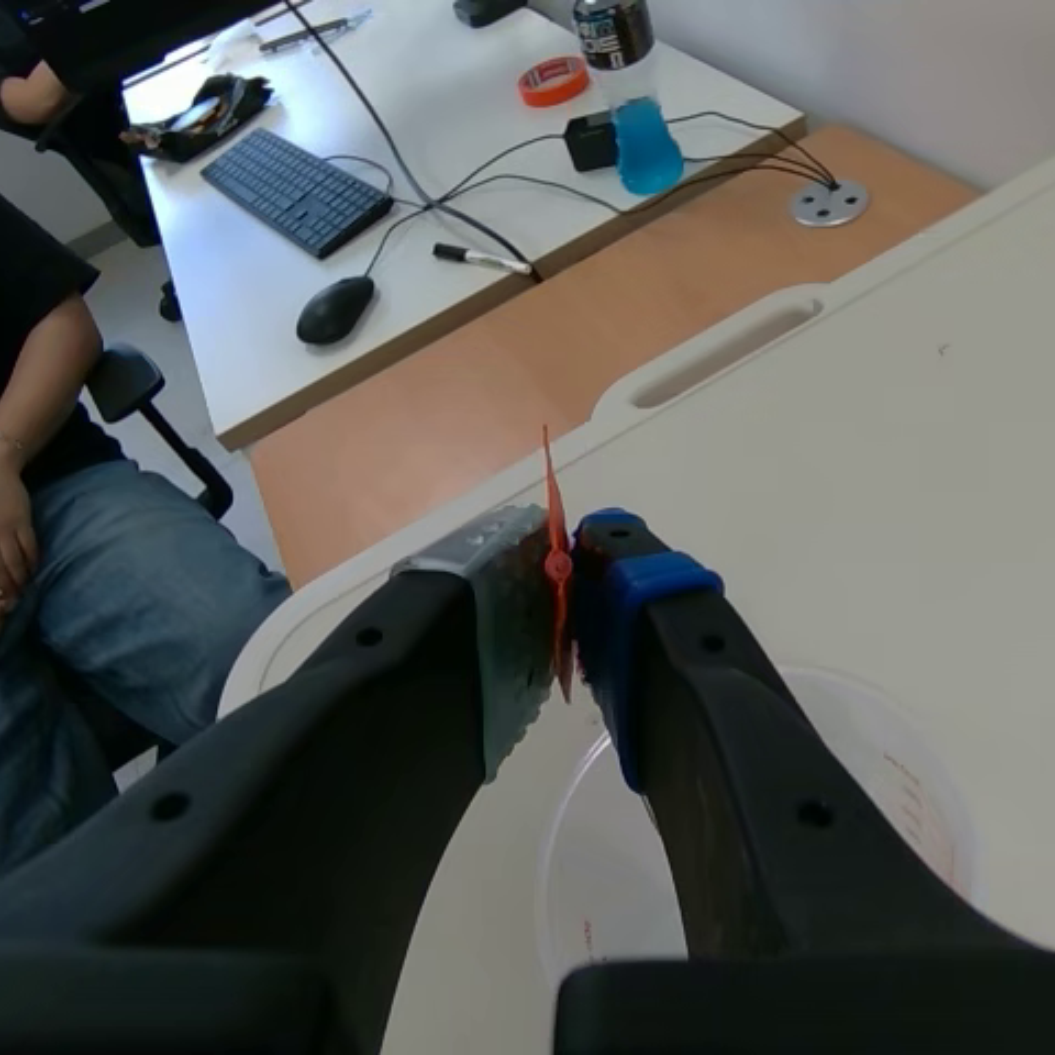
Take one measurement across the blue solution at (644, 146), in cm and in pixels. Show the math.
Real span ≈ 6.0 cm
Edge pixels: (618, 153), (674, 139)
Span in the image = sqrt((674 - 618)^2 + (153 - 139)^2) = 58 px
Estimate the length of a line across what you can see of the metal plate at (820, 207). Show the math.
Real span ≈ 7.7 cm
Edge pixels: (790, 203), (869, 203)
Span in the image = 869 - 790 = 79 px
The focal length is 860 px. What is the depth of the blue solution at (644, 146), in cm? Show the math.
Depth = focal length * real span / span in the image = 860 * 6.0 / 58 = 89.0 cm
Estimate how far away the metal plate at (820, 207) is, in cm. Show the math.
Depth = focal length * real span / span in the image = 860 * 7.7 / 79 = 83.8 cm
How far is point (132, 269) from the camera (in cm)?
269.7
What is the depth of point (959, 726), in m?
0.269
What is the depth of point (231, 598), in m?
0.982
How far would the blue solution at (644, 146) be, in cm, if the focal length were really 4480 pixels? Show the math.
Depth = focal length * real span / span in the image = 4480 * 6.0 / 58 = 463.4 cm
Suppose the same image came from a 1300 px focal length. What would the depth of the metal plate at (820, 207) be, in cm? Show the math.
Depth = focal length * real span / span in the image = 1300 * 7.7 / 79 = 126.7 cm
